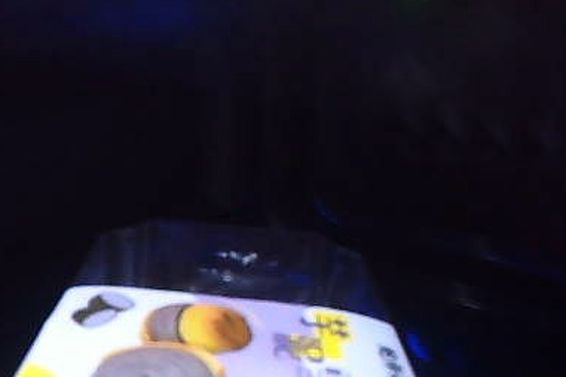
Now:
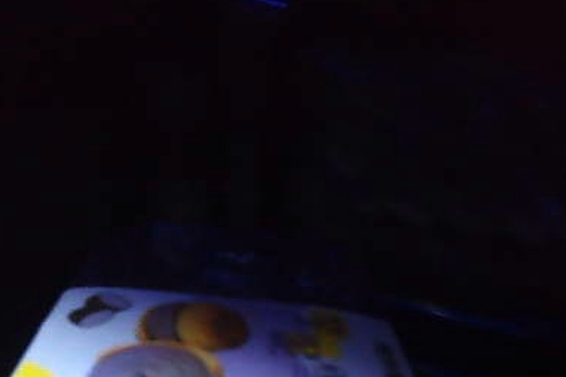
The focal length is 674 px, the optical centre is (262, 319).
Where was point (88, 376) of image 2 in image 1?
moved
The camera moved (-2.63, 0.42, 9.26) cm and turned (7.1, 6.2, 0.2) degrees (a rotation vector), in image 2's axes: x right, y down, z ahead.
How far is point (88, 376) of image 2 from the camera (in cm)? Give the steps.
Match in image 1: it moved, so can't triangulate
Depth by eye ≈ 9.3 cm
